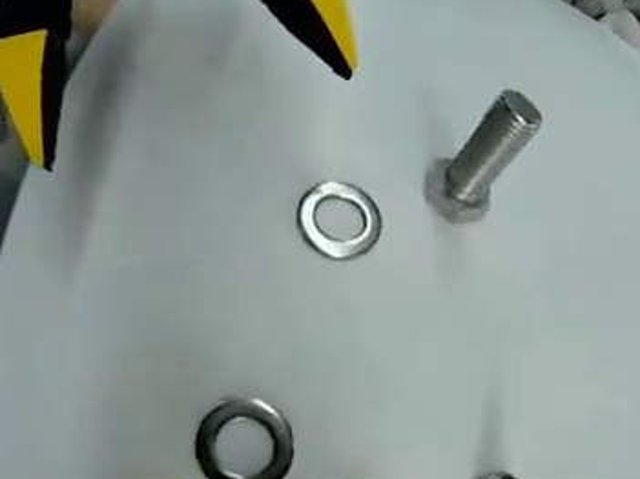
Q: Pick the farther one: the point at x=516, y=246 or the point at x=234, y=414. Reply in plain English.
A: Depth comparison of the point at x=516, y=246 and the point at x=234, y=414: the farther is the point at x=516, y=246.
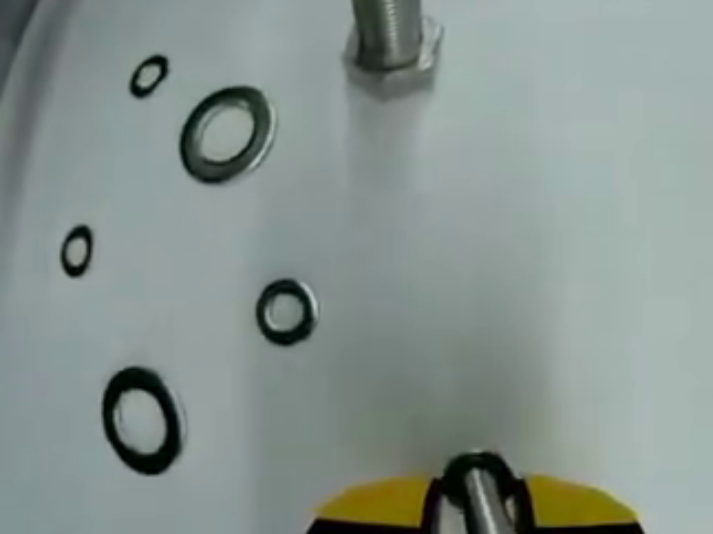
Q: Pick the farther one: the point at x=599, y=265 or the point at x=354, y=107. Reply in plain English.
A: Depth comparison of the point at x=599, y=265 and the point at x=354, y=107: the farther is the point at x=354, y=107.
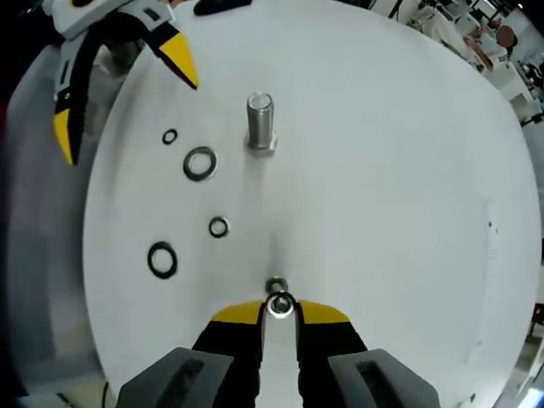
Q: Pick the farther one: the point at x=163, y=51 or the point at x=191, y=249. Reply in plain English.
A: Depth comparison of the point at x=163, y=51 and the point at x=191, y=249: the farther is the point at x=191, y=249.
